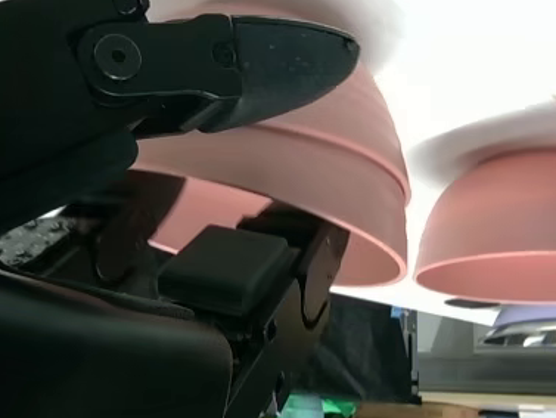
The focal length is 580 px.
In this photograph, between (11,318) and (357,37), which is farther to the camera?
(357,37)

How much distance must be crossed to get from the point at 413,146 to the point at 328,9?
0.13 meters

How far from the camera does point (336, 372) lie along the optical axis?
93.8 cm

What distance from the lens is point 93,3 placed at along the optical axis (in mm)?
96

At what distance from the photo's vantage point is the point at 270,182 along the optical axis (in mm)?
140

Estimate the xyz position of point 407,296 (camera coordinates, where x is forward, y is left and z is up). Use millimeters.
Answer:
(610, -132, -89)

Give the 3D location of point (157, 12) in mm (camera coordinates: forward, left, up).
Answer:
(214, 46, 74)

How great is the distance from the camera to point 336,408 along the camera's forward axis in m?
1.04

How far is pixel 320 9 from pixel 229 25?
0.345 feet

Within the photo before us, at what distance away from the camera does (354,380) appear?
3.132ft

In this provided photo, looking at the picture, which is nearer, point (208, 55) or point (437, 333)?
point (208, 55)

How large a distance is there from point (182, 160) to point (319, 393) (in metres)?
0.85

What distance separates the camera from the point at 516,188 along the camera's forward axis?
0.847 feet

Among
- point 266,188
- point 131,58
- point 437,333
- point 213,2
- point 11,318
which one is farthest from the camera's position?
point 437,333

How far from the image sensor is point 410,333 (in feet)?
3.40

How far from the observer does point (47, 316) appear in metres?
0.07

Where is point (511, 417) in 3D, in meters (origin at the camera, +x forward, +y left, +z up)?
(1.854, -0.717, -0.641)

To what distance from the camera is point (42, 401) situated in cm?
7.2

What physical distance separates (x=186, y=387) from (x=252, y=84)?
0.06 metres

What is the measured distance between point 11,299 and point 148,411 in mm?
26

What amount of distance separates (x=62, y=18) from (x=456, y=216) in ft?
0.71

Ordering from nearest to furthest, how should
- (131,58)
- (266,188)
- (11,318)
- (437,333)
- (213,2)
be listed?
1. (11,318)
2. (131,58)
3. (266,188)
4. (213,2)
5. (437,333)

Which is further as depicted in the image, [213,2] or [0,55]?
[213,2]
